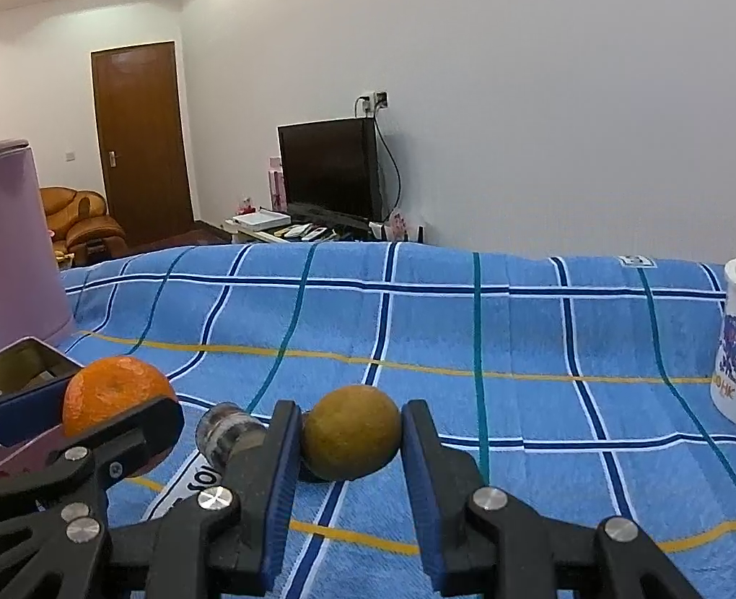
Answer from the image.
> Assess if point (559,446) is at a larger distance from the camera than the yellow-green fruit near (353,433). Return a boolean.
true
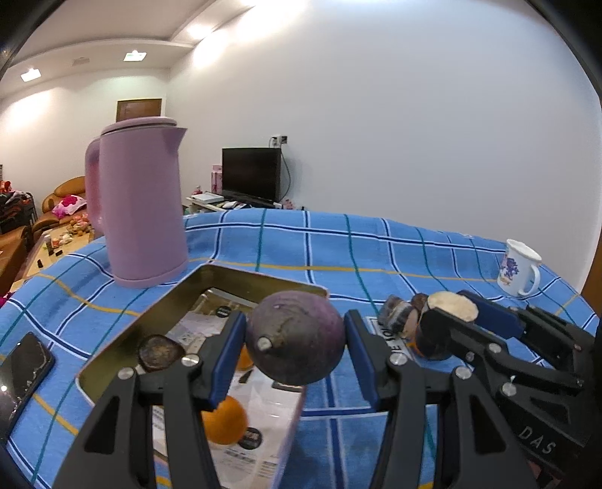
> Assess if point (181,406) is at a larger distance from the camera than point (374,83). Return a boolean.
false
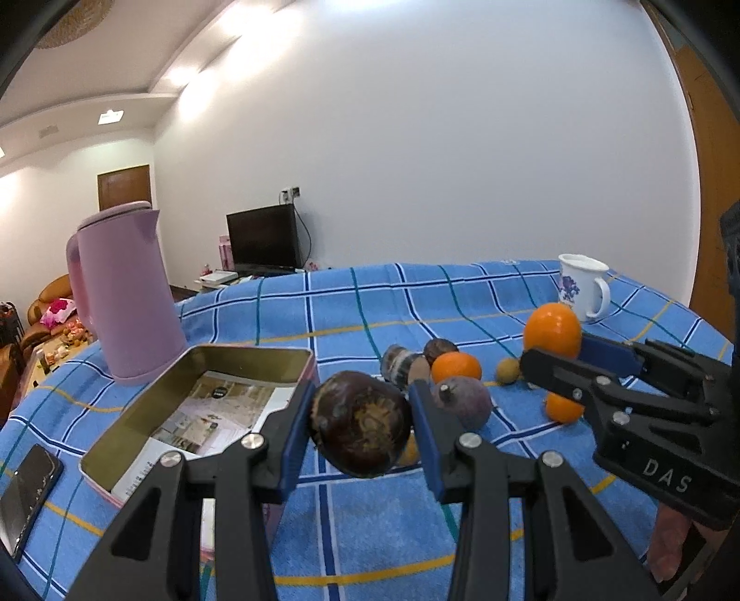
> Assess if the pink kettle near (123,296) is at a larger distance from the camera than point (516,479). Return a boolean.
true
